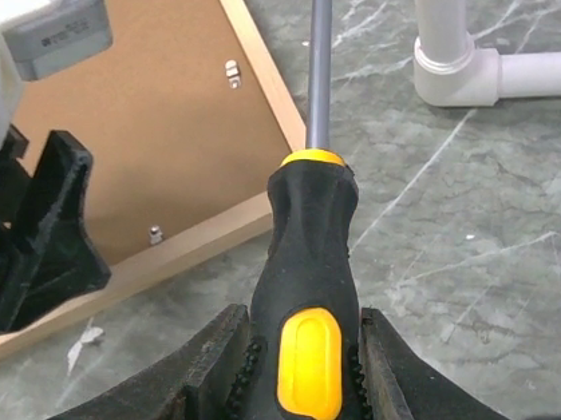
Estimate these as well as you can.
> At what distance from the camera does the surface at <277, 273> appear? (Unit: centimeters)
Approximately 11.7cm
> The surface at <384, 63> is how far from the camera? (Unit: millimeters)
Approximately 390mm
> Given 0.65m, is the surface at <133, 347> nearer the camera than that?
Yep
